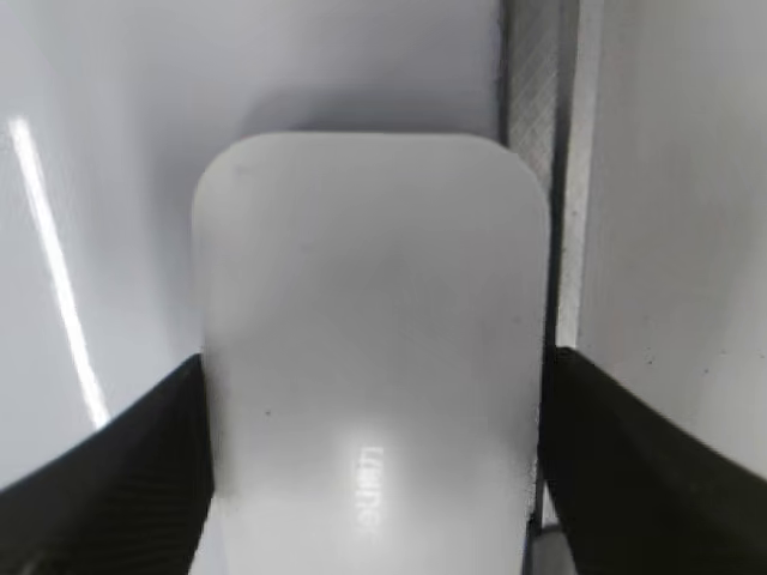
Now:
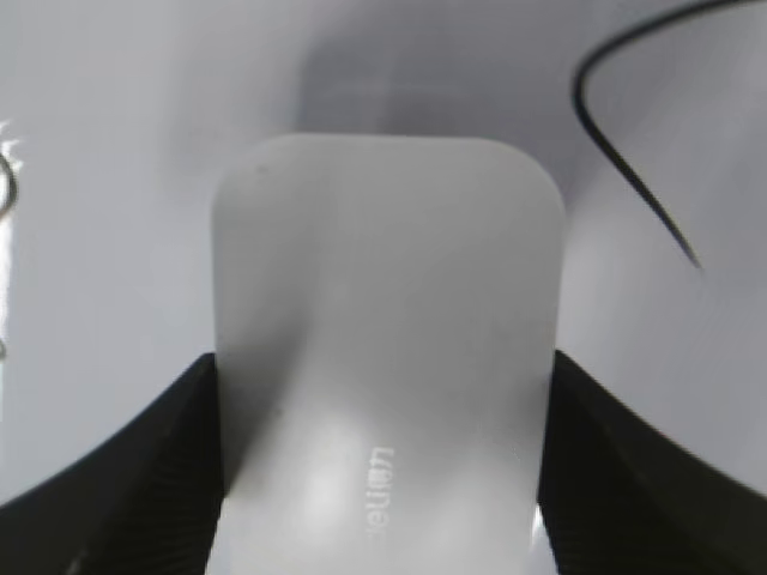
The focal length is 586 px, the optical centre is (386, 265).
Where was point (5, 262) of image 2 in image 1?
out of view
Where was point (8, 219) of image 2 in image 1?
out of view
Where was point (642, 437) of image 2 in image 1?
on the gripper
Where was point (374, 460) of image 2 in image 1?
moved
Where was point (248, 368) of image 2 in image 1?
moved
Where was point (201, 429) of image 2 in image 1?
on the gripper
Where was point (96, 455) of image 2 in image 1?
on the gripper
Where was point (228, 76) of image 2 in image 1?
out of view
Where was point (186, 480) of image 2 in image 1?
on the gripper
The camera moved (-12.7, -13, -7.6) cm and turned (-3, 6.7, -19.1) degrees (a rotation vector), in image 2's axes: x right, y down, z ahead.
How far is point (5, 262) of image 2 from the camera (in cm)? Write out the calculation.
Same point in image 1: out of view, so can't triangulate
Depth by eye ≈ 17.8 cm
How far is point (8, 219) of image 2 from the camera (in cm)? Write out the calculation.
Same point in image 1: out of view, so can't triangulate
Depth by eye ≈ 17.3 cm
